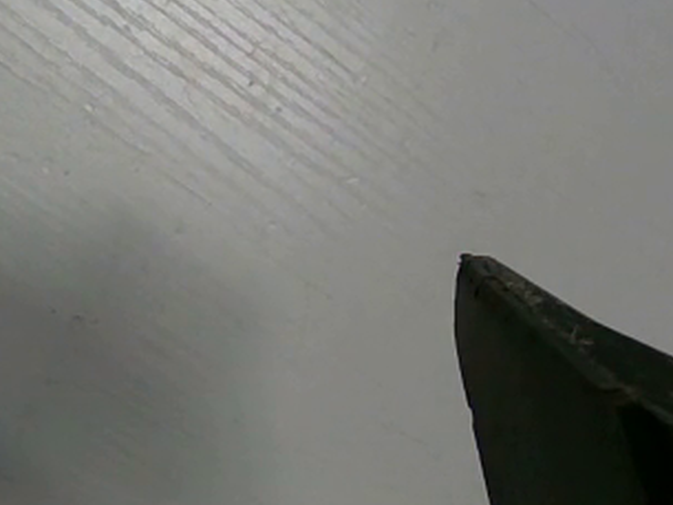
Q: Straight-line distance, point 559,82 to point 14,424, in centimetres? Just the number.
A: 18.5
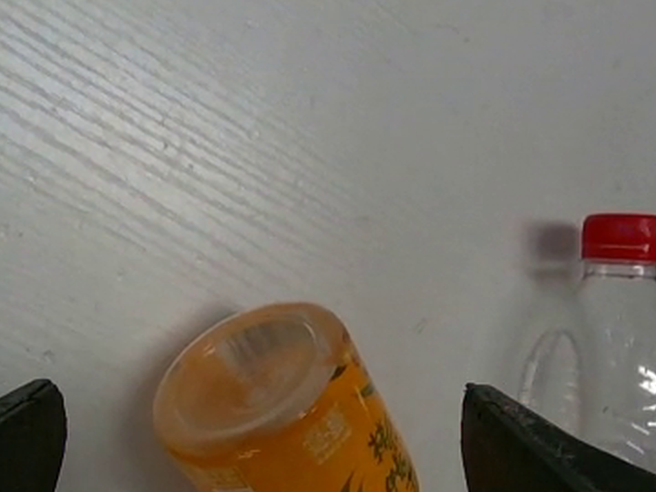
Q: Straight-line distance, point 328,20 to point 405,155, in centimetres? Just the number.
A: 5.7
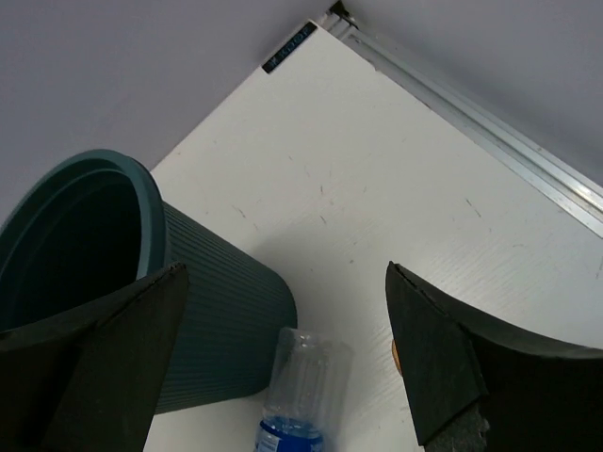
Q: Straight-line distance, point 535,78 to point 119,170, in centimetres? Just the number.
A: 37.5
